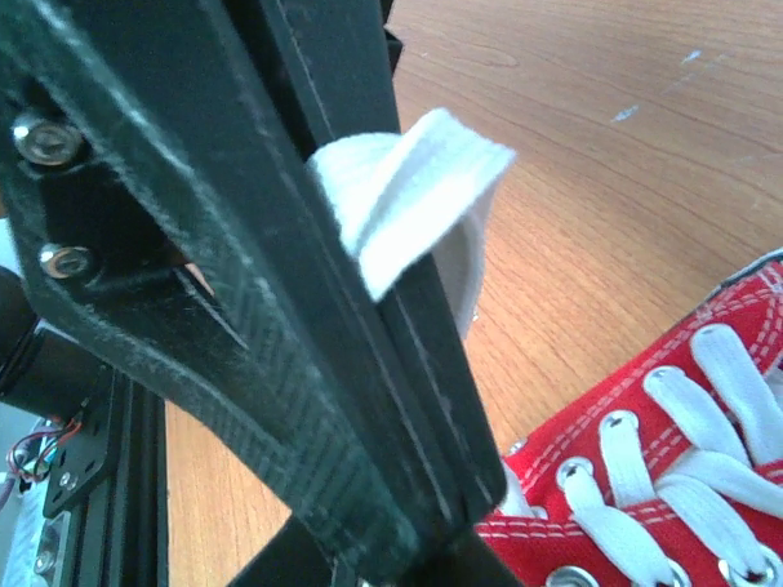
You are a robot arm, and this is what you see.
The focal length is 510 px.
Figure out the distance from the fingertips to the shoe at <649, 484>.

about 2.4 in

